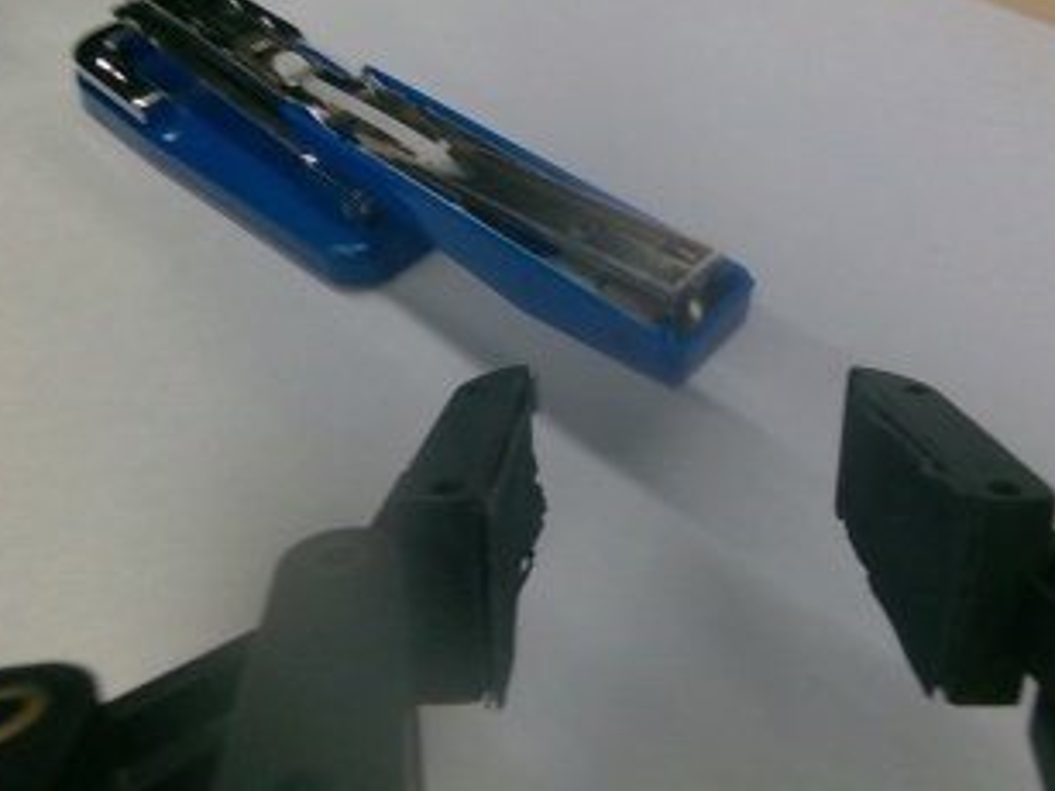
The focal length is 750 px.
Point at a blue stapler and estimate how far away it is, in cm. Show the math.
Pixel: (355, 170)
Edge pixels: (345, 286), (442, 104)
Size in pixels = √((442 - 345)² + (286 - 104)²) = 206 px
Actual size ≈ 4.8 cm
Distance = focal length × actual size / size in pixels = 750 × 4.8 / 206 = 17.5 cm
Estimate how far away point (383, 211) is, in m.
0.175
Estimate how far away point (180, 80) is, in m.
0.200
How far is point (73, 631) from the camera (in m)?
0.129
